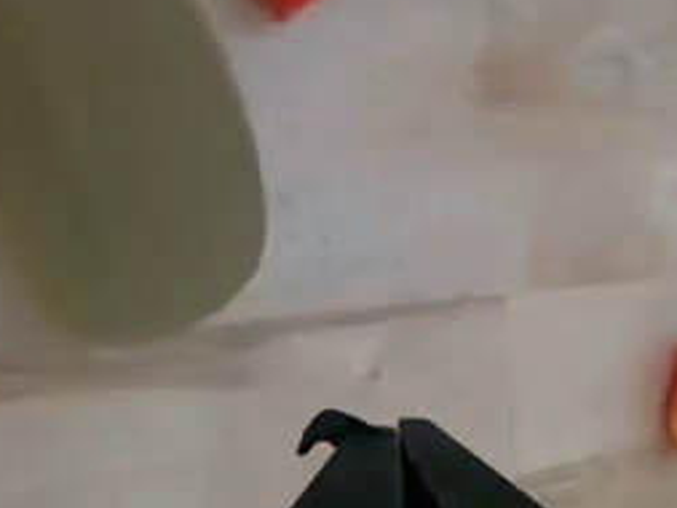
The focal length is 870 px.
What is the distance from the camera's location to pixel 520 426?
22.2 cm

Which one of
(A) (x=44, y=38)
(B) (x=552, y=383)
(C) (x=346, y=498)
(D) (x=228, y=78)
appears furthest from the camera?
(B) (x=552, y=383)

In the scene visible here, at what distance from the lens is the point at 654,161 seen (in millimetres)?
250

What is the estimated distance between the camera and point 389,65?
0.202m

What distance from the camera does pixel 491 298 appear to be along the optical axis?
0.218 m

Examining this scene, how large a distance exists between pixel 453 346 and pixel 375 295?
26 mm

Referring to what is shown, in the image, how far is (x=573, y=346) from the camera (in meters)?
0.233

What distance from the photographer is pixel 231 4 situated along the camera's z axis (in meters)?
0.181

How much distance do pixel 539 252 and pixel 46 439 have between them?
0.428 ft

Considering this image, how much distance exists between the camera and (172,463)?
17.3 centimetres

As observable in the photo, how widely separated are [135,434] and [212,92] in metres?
0.070

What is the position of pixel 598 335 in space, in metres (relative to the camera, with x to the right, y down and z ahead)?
(0.070, 0.023, 0.237)

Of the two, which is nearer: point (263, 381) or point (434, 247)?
point (263, 381)

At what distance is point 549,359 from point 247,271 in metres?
0.091

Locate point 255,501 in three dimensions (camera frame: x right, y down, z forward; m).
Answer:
(-0.018, 0.053, 0.182)

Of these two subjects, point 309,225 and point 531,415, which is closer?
point 309,225

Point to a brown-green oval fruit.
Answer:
[89, 113]

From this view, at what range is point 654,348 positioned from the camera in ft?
0.819
